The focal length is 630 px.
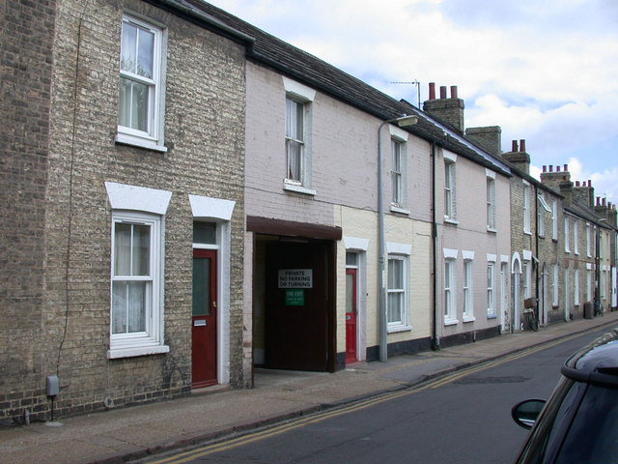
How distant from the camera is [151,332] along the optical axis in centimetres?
986

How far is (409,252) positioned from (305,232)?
542 cm

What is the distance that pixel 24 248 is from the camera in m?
8.10

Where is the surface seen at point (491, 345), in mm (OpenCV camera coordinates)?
(5961, 3716, 20781)

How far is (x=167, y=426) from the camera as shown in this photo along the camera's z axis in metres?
8.20

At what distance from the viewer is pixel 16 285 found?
795 cm

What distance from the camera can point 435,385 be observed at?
1283cm

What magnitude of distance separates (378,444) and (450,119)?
71.6ft

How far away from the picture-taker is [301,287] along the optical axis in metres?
14.6

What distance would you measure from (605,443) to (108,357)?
785cm

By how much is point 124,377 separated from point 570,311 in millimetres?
32620

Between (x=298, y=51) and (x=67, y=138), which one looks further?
(x=298, y=51)

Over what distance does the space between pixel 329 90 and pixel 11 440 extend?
32.1 ft

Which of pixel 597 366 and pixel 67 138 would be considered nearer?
pixel 597 366

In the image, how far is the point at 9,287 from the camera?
7.87 m

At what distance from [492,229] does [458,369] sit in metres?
10.2

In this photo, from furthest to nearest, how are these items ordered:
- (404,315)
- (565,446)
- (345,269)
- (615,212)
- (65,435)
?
1. (615,212)
2. (404,315)
3. (345,269)
4. (65,435)
5. (565,446)

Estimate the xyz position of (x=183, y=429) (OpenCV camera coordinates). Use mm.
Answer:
(-1587, 2507, 8055)

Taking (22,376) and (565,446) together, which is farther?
(22,376)

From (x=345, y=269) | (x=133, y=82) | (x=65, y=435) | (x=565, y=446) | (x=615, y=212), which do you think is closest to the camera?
(x=565, y=446)

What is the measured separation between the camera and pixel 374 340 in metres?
16.0

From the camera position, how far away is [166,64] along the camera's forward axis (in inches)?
406

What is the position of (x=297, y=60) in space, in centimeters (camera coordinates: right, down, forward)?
(-26, -407, 1505)
